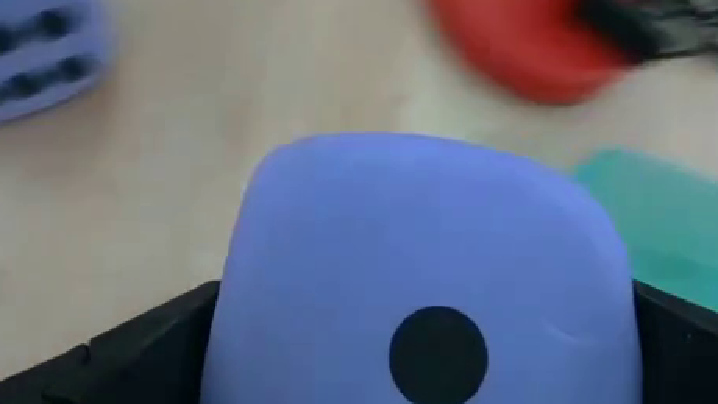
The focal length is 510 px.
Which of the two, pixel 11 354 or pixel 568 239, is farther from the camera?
pixel 11 354

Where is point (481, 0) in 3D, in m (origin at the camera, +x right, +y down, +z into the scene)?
(0.069, -0.112, 0.283)

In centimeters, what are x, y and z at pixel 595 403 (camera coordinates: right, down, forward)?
(4.0, 3.4, 8.2)

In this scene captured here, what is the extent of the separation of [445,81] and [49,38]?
0.192 m

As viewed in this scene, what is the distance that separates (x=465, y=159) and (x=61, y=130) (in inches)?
8.09

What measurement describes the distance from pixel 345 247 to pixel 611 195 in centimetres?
21.1

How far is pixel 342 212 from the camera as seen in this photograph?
3.28 inches

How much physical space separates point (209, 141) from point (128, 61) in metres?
0.055

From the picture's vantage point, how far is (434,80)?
0.287 meters

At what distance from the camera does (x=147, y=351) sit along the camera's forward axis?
7.4 centimetres

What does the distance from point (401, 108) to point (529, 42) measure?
82 millimetres

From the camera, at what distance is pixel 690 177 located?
232 mm

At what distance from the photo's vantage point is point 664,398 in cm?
8.5

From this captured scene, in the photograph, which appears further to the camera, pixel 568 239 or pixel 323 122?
pixel 323 122

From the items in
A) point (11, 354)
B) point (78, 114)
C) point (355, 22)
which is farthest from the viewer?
point (355, 22)

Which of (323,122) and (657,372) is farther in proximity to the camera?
(323,122)

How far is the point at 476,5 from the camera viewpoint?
0.924 ft

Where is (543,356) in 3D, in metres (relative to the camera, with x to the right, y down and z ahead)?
(0.031, 0.026, 0.082)

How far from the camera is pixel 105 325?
204 millimetres

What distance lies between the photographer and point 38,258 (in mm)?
205

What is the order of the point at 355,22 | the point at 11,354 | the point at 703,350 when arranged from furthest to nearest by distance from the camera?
the point at 355,22 > the point at 11,354 > the point at 703,350

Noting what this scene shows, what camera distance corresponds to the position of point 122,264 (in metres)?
0.213

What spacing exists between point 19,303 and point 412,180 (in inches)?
7.39
